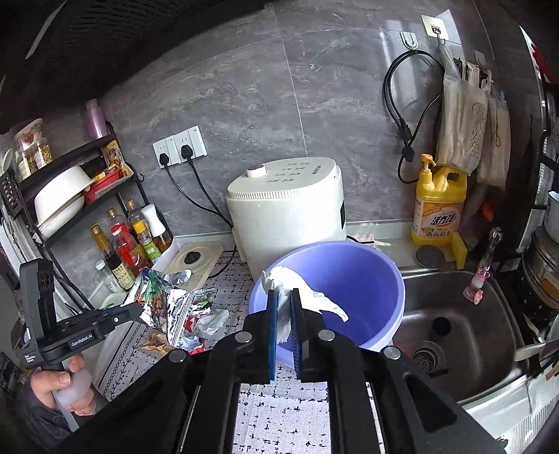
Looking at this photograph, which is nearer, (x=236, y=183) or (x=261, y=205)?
(x=261, y=205)

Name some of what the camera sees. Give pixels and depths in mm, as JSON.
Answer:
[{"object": "white tissue", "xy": [284, 279], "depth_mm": 133}, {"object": "purple bucket", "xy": [349, 279], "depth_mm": 329}]

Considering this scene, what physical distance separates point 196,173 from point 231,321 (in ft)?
1.322

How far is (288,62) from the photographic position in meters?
0.356

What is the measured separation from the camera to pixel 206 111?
45.1 centimetres

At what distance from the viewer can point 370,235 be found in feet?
1.833

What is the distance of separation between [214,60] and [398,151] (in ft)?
1.632

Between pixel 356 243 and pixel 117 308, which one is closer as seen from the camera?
pixel 117 308

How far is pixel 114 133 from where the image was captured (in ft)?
1.584

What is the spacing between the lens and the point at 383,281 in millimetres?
264

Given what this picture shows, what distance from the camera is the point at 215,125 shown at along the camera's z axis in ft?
1.548

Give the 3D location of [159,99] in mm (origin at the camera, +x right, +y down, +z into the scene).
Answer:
(-337, -391, 435)

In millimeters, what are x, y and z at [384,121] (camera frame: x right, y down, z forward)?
(239, -269, 394)

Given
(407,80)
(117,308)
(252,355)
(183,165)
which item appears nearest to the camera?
(252,355)

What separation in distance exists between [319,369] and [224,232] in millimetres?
631

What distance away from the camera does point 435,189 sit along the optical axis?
382 mm

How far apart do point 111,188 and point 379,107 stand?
0.738 metres

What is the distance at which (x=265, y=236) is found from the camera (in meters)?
0.352
